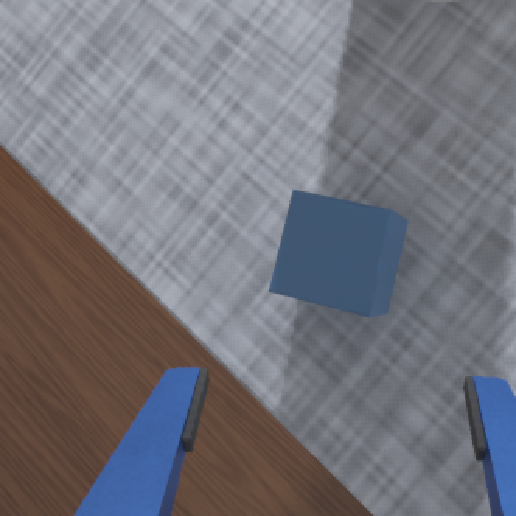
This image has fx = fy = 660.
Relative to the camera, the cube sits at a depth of 21 cm.
